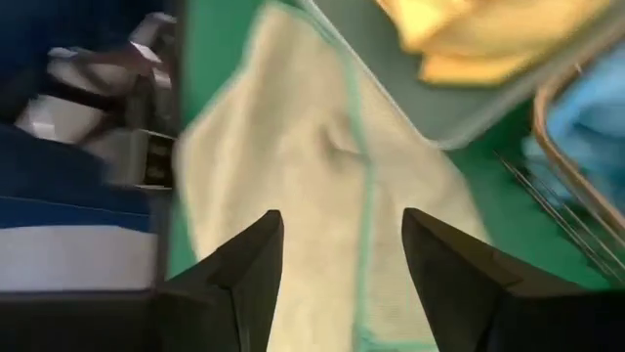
In this image, the depth of the surface at x=437, y=138 is roughly 0.244 m.
The camera's distance to the surface at x=234, y=56 comes out to 0.282 m.
Of the surface at x=572, y=163 and the surface at x=251, y=242, the one farther from the camera is the surface at x=572, y=163.
The camera is separated from the surface at x=611, y=99 by 0.141 m.
The surface at x=260, y=186 is at a depth of 0.249 m.
